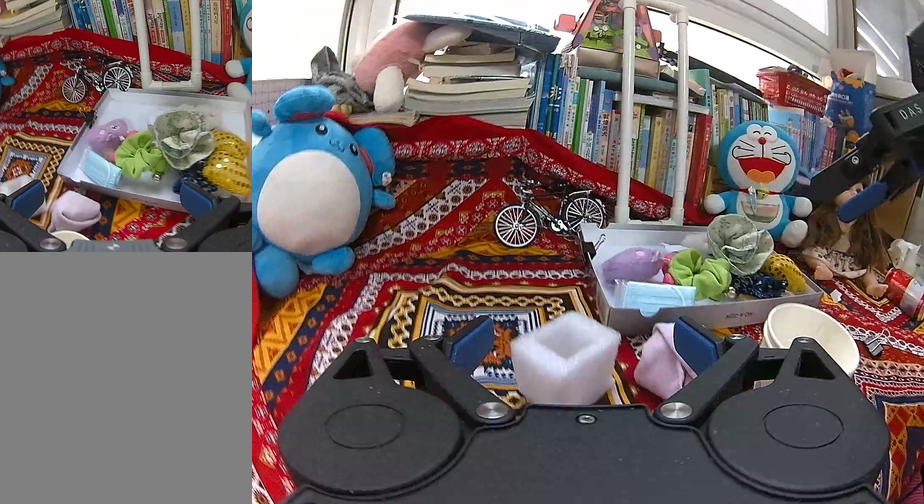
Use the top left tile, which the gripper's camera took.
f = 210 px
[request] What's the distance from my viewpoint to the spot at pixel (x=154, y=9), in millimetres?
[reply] The camera is 417mm from the spot at pixel (x=154, y=9).
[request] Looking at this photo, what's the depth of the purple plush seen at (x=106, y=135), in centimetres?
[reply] Roughly 34.9cm.
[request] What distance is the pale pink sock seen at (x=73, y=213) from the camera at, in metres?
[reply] Looks like 0.268m.
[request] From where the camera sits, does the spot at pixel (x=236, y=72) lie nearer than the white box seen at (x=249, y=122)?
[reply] no
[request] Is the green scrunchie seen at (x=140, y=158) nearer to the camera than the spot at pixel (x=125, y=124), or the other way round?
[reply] Closer: the green scrunchie seen at (x=140, y=158)
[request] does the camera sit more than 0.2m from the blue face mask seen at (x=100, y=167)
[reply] yes
